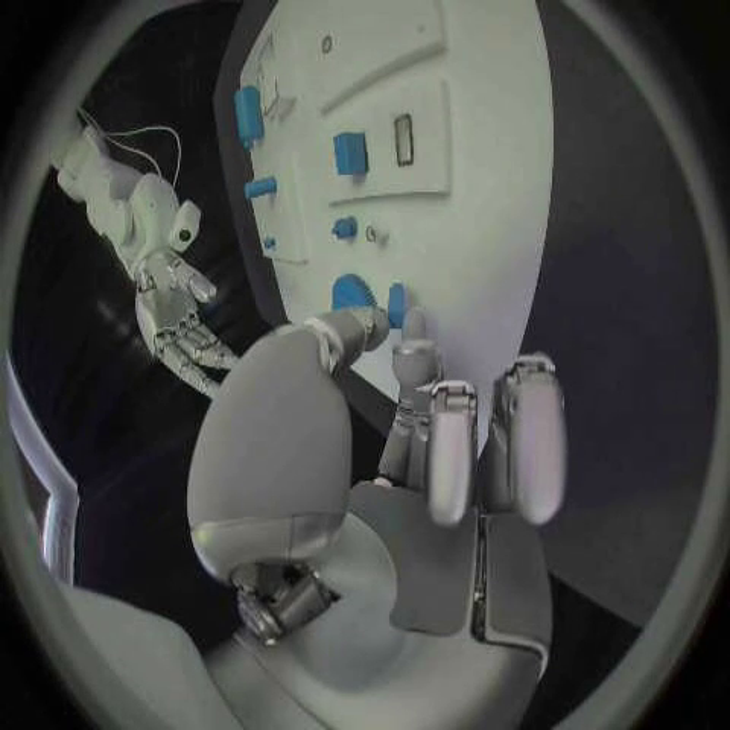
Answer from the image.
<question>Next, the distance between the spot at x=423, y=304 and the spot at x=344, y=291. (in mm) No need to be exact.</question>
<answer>Measured in 3D, the distance from the spot at x=423, y=304 to the spot at x=344, y=291 is 79 millimeters.</answer>
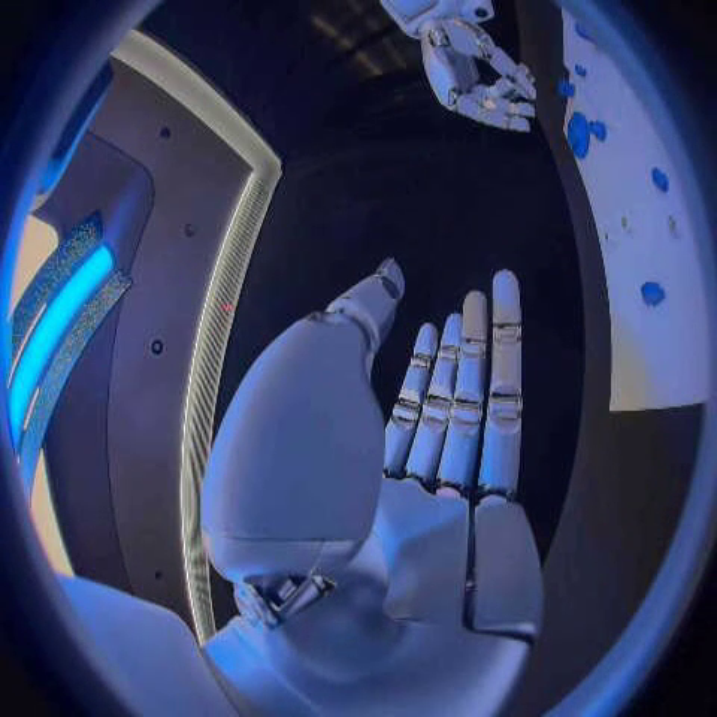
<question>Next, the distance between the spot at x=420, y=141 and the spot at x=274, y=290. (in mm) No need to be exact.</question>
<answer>Measured in 3D, the distance from the spot at x=420, y=141 to the spot at x=274, y=290 is 968 millimeters.</answer>
